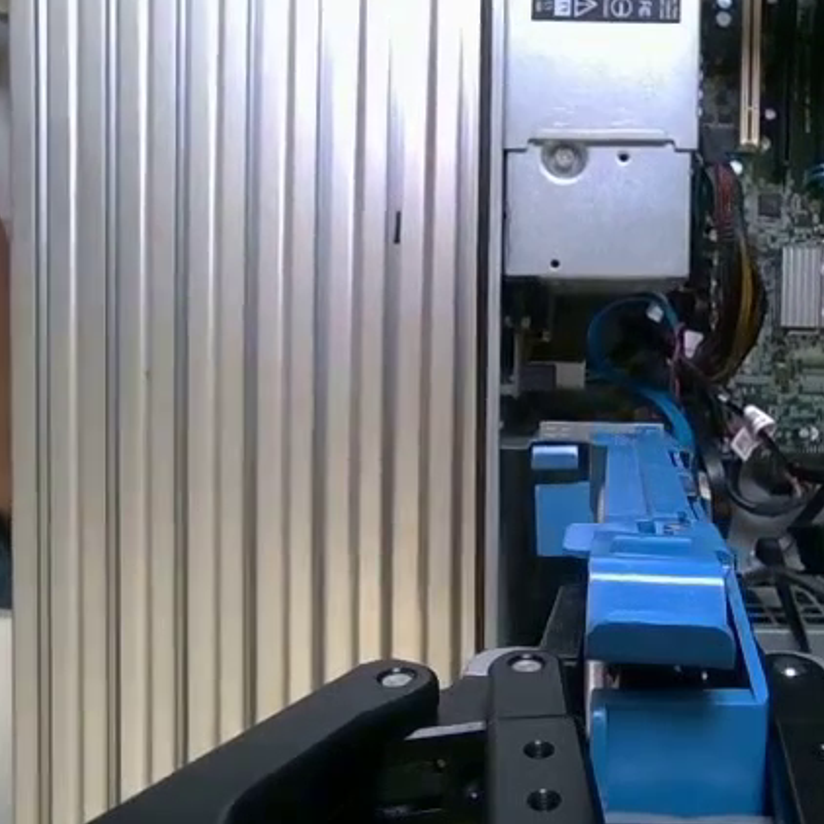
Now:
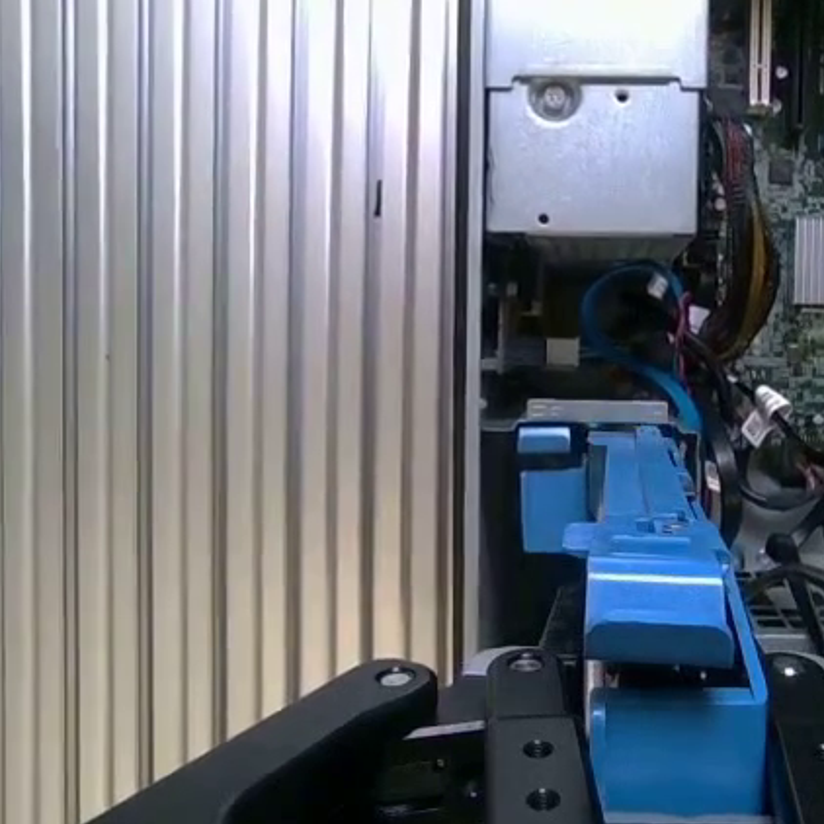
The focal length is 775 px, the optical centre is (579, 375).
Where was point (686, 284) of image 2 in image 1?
[681, 313]
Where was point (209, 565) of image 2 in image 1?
[241, 567]
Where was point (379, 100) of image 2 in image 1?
[398, 136]
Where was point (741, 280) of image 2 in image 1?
[731, 308]
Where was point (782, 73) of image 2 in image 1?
[770, 114]
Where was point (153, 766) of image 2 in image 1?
[187, 756]
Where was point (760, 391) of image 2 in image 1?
[748, 410]
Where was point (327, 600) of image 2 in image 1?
[349, 599]
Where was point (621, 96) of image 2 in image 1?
[623, 156]
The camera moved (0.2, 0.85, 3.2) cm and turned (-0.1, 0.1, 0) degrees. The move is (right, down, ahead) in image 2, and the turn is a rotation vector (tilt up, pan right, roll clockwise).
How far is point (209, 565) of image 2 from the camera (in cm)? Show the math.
In image 1: (241, 567)
Lens distortion: small
Corrected for the turn = (241, 567) rotated by (0.1, -0.1, 0) degrees = (240, 566)
Shift in x = 240 - 209 = 31 px
Pixels from centre = 240 - 579 = -339 px
Depth = (focal length * move right - pixels from centre * move ahead) / shift = (775 * 0.2 - (-339) * 3.2) / 31 = (155 - (-1084.8)) / 31 = 1239.8 / 31 = 40.0 cm
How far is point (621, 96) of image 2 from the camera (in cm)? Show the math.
In image 1: (623, 156)
Lens distortion: small
Corrected for the turn = (623, 156) rotated by (0.1, -0.1, 0) degrees = (622, 155)
Shift in y = 155 - 96 = 59 px
Pixels from centre = 155 - 375 = -220 px
Depth = (focal length * move down - pixels from centre * move ahead) / shift = (775 * 0.85 - (-220) * 3.2) / 59 = (658.75 - (-704)) / 59 = 1362.75 / 59 = 23.1 cm
